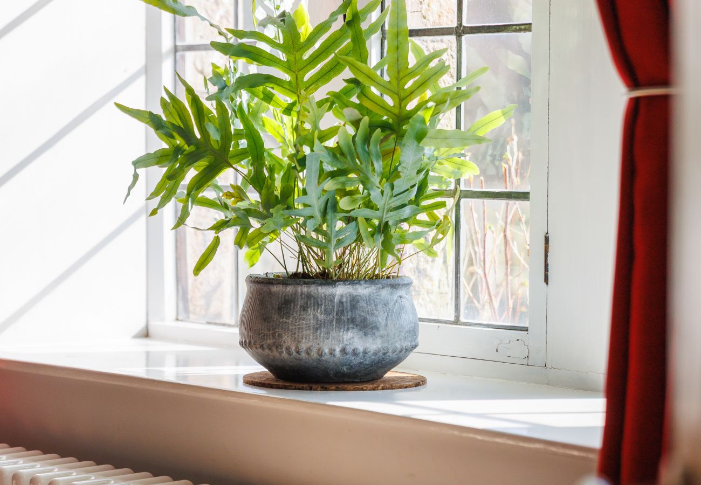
(1) How long is the round wooden trivet, as best you can tell in m?
Solution: 0.25 m
(2) How long is the window glass pane at (499, 97) in m?
Solution: 0.22 m
(3) What distance is the textured pot rim from the camera at in m?
Solution: 1.42 m
